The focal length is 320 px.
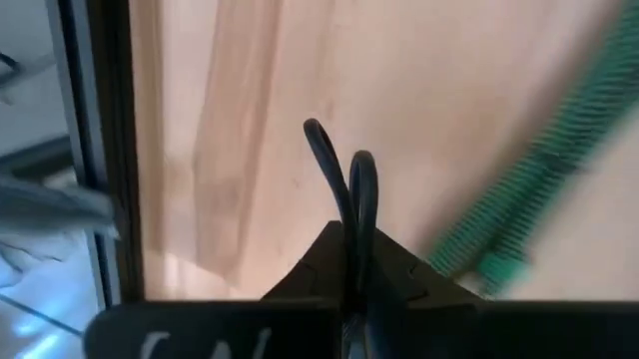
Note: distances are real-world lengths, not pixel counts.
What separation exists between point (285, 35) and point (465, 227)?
0.104m

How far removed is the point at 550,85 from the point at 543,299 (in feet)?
0.302

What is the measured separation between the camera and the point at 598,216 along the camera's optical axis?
0.119 metres

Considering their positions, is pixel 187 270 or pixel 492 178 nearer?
pixel 492 178

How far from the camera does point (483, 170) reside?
0.403 feet

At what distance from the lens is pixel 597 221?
4.70 inches

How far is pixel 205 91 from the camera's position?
14.1cm

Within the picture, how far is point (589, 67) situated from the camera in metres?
0.099

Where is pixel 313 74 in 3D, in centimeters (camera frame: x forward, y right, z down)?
(12.5, -0.4, -4.2)

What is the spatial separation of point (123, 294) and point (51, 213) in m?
0.074

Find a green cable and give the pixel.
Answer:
(519, 224)

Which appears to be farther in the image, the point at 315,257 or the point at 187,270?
the point at 187,270

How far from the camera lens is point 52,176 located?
0.168 m

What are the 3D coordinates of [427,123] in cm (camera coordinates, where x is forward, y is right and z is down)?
(12.1, 4.0, -2.3)

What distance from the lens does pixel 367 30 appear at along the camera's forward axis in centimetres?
11.3

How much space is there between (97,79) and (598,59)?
0.605ft

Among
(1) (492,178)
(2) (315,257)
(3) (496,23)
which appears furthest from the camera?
(1) (492,178)

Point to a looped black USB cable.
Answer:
(343, 189)

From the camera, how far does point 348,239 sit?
0.091 m
